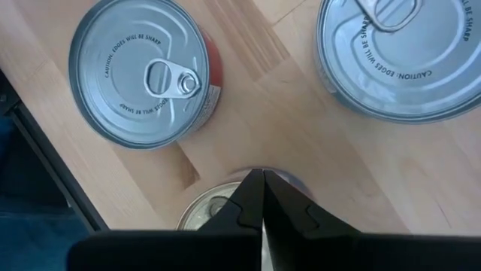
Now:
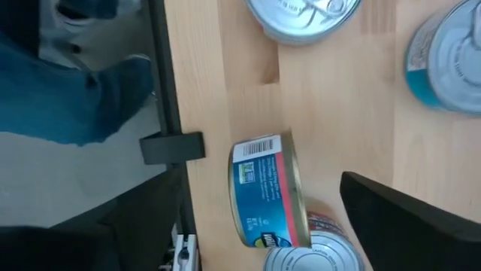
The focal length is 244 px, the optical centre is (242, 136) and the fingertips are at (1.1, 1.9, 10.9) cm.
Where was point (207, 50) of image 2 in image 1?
[119, 180]
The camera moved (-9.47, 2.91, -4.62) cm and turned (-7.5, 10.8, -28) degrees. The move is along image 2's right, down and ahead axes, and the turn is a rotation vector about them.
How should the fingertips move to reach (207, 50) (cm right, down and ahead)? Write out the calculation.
In image 1: (119, 180)
Lens distortion: small
Corrected for the turn = (119, 180) rotated by (7.5, -10.8, 28) degrees = (56, 70)
Disparity in x = 56 − 207 = -151 px
Pixels from centre = 56 − 242 = -186 px
Depth = (focal length × move right − pixels from centre × move ahead) / disparity = (244 × (-9.47) − (-186) × (-4.62)) / (-151) = (-2310.68 − 859.32) / (-151) = -3170 / (-151) = 21.0 cm
Right of the camera = (x − centre x) × depth / focal length = (207 − 242) × 21.0 / 244 = -3.0 cm
Down from the camera = (y − centre y) × depth / focal length = (50 − 136) × 21.0 / 244 = -7.4 cm
From the fingertips = (right, down, depth) − fingertips = (-3.0, -7.4, 21.0) − (1.1, 1.9, 10.9) = (-4.1, -9.3, 10.1) cm
Between the fingers? no
